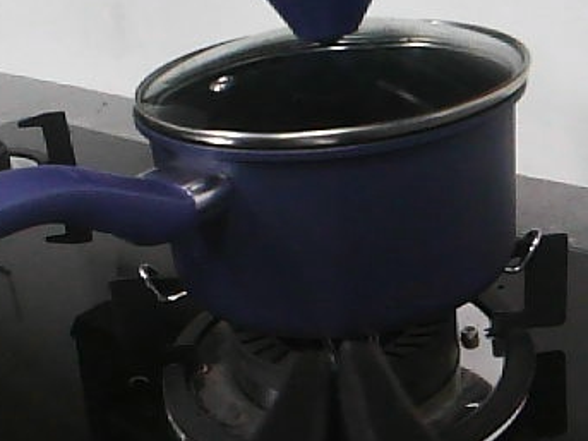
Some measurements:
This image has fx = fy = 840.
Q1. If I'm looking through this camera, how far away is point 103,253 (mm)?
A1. 585 mm

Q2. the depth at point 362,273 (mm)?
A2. 315 mm

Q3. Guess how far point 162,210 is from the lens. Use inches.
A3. 11.5 in

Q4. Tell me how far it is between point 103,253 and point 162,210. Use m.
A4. 0.306 m

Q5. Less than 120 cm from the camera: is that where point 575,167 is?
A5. Yep

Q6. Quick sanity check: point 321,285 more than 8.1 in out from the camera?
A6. Yep

